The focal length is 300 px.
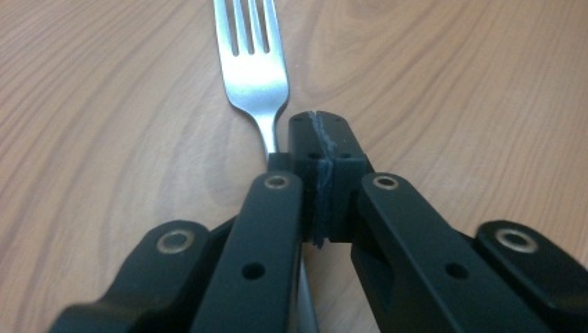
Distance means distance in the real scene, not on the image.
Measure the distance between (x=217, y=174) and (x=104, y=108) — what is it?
4.5cm

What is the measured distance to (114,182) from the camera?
10.0 centimetres

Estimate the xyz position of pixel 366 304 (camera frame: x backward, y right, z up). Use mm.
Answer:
(-107, 26, -49)

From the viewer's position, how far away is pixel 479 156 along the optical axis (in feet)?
0.408

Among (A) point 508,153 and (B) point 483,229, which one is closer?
(B) point 483,229

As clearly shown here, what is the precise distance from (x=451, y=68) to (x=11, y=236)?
172 millimetres

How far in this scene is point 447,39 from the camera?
0.429ft

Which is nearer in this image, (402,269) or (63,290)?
(402,269)

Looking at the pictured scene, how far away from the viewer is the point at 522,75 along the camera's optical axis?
0.443 feet

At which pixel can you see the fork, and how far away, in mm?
(253, 65), 113 mm

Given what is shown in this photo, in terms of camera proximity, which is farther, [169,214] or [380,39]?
[380,39]

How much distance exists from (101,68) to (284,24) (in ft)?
0.229

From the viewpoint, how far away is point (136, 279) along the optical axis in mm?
53

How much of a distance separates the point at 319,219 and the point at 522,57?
0.127 metres

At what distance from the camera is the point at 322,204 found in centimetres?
8.5

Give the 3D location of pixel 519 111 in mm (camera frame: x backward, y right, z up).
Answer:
(-132, 99, 24)

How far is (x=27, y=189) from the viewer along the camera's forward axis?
0.314 ft

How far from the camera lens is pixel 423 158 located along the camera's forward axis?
120 mm
